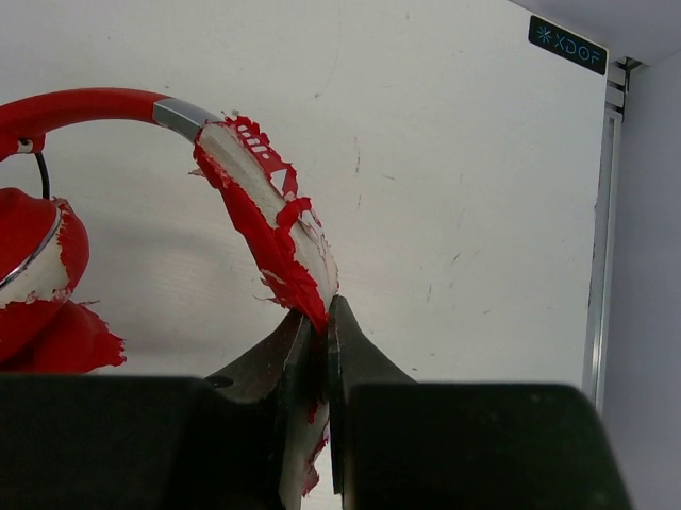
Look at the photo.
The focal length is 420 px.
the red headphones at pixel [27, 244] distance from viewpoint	5.7 in.
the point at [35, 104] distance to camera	5.1 in.
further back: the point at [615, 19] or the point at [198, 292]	The point at [615, 19].
